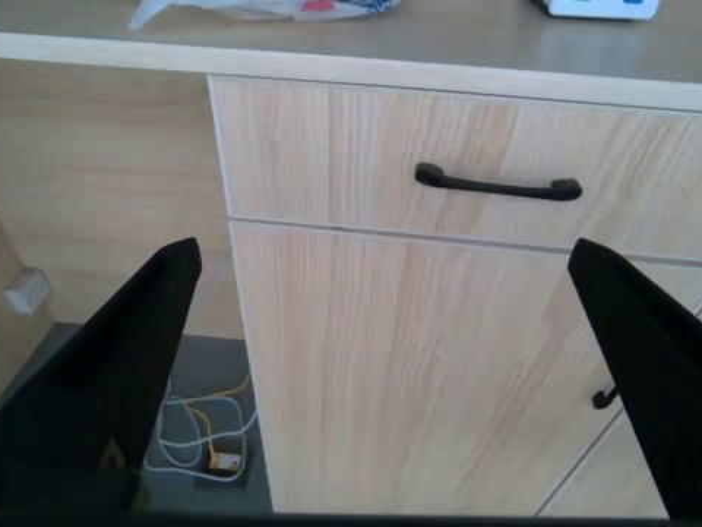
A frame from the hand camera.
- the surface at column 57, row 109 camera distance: 0.929 meters
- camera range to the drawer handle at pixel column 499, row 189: 0.376 meters
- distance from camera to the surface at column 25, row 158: 1.010 meters
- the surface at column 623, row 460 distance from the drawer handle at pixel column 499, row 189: 0.501 meters
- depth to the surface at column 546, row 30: 0.406 meters
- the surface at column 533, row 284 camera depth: 0.461 meters
